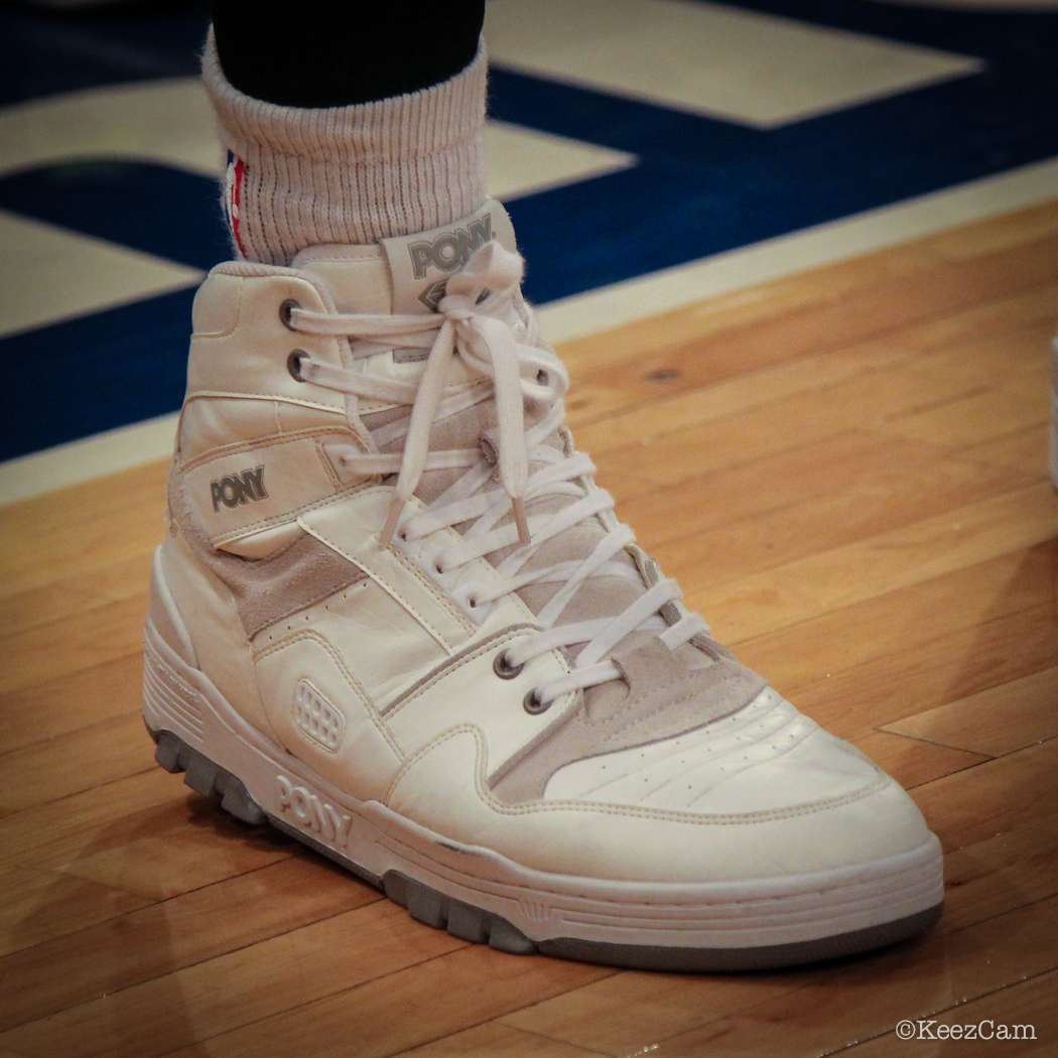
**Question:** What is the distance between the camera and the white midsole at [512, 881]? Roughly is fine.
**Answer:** approx. 94 cm

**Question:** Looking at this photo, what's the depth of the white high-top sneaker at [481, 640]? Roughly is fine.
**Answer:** approx. 97 cm

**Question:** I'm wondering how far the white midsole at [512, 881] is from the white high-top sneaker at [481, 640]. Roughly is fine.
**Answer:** approx. 9 cm

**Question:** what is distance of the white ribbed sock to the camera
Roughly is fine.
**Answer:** approx. 96 cm

